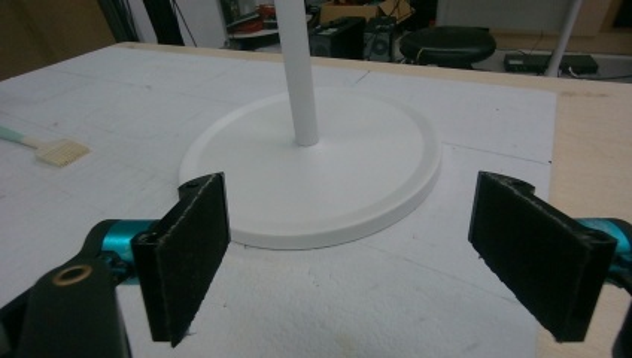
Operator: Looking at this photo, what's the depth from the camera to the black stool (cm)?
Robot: 104.5
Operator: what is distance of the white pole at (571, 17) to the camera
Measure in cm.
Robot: 142.7
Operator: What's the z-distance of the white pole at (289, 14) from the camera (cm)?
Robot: 20.5
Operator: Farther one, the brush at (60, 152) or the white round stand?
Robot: brush
